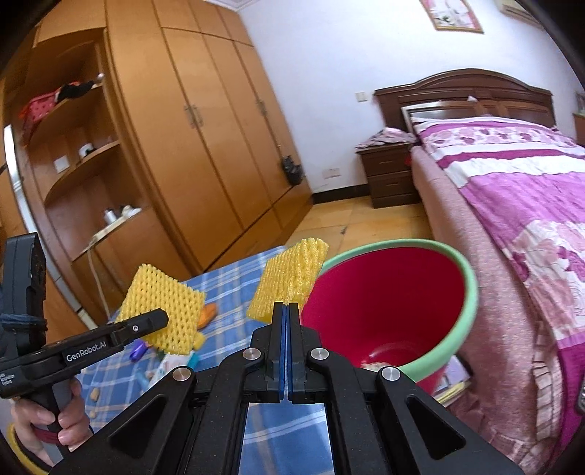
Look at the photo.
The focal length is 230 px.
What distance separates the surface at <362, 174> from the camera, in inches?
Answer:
around 79.5 inches
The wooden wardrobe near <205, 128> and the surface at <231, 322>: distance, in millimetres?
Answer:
around 1164 millimetres
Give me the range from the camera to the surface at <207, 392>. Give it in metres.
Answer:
around 0.062 metres
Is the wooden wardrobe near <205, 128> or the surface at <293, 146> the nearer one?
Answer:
the wooden wardrobe near <205, 128>
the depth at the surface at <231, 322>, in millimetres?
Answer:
around 362 millimetres
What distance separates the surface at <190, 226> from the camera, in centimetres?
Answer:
around 102.2 centimetres
